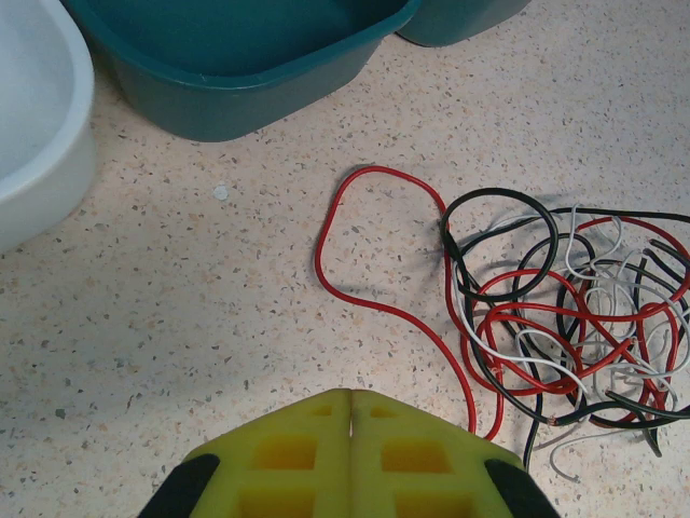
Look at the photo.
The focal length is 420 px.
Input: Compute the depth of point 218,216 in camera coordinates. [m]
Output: 0.207 m from the camera.
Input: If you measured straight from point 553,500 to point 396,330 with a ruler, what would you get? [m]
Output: The distance is about 0.126 m.
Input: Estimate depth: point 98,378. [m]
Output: Depth: 0.173 m.
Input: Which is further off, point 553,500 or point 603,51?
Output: I'd go with point 603,51.
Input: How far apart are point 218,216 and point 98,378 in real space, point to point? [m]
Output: They're about 0.088 m apart.
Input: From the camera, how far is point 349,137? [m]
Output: It's roughly 0.244 m from the lens.
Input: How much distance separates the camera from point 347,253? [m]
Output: Around 0.224 m.
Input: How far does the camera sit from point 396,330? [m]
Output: Roughly 0.221 m.
